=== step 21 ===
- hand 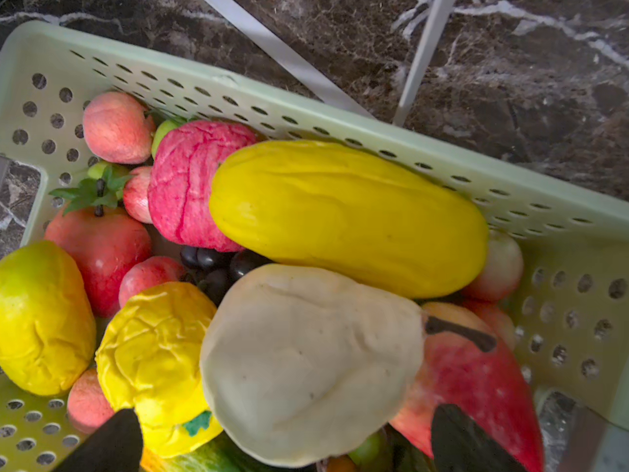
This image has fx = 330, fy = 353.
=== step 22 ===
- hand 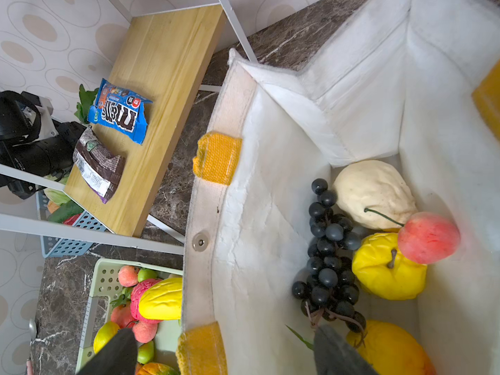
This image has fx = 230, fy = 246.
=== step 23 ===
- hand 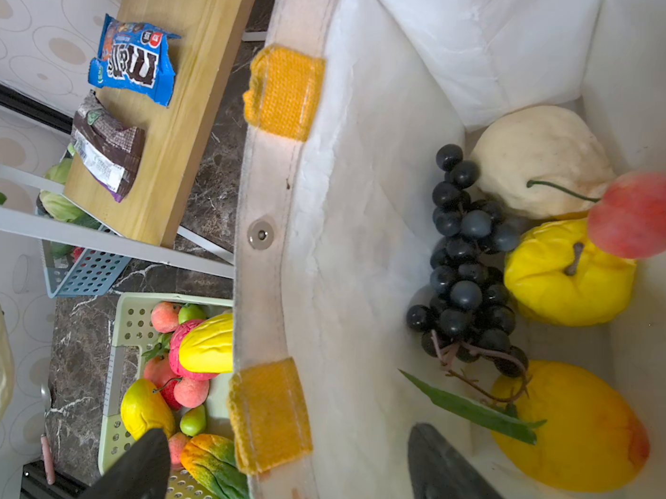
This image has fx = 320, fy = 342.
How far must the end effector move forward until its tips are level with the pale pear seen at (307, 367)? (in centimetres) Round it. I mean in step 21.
About 1 centimetre along the axis.
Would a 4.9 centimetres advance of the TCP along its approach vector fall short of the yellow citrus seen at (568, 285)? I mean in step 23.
yes
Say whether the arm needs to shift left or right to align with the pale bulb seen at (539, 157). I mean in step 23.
That's right.
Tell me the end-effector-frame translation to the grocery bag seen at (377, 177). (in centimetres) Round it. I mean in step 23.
Estimate: 6 centimetres to the right, 4 centimetres up and 15 centimetres forward.
